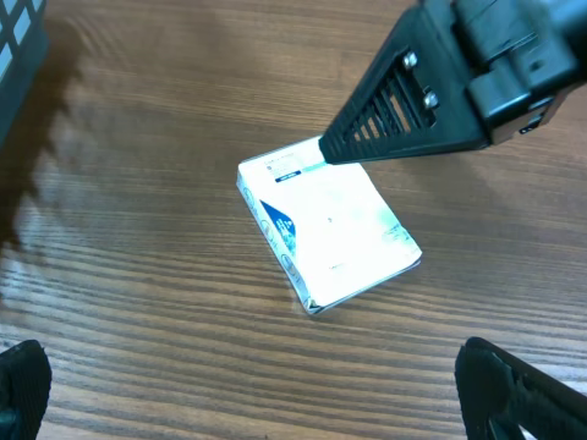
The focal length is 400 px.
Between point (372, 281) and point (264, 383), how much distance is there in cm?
8.6

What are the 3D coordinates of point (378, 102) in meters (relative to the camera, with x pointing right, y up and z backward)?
(0.040, 0.057, -0.195)

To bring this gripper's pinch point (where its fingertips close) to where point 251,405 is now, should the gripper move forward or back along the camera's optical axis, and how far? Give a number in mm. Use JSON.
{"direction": "forward", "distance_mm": 123}

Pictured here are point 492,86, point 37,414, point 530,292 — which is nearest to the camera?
point 37,414

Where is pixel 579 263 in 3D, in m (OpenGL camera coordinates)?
(0.205, -0.031, -0.304)

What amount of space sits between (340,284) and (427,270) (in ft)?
0.247

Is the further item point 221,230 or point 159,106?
point 159,106

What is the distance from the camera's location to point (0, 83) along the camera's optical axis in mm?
231

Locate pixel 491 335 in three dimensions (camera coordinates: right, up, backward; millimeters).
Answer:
(125, -74, -264)

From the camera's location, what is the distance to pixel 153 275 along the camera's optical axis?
0.241 meters

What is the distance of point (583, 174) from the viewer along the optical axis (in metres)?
0.350

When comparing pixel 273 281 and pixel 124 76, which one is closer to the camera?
pixel 273 281

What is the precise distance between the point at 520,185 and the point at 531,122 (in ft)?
0.582

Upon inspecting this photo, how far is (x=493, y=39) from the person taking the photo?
0.147 meters

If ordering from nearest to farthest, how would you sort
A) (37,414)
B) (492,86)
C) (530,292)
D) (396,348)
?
(37,414)
(492,86)
(396,348)
(530,292)

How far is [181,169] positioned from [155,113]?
0.189ft

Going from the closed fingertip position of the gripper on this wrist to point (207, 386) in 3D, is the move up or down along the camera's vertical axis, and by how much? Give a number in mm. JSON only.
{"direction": "down", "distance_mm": 59}

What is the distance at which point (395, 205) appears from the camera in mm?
300

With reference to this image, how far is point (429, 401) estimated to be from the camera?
237 mm

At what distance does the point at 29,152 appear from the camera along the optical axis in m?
0.265

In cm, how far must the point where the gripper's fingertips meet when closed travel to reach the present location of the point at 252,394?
14.2

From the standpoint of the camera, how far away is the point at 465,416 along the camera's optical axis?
93 millimetres

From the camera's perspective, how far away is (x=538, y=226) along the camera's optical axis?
31.5 centimetres

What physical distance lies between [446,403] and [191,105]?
27.2 centimetres

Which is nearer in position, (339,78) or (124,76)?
(124,76)

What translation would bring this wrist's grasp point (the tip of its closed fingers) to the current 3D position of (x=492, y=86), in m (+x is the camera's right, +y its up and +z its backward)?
(0.080, 0.081, -0.052)

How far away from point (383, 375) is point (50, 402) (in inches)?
7.34
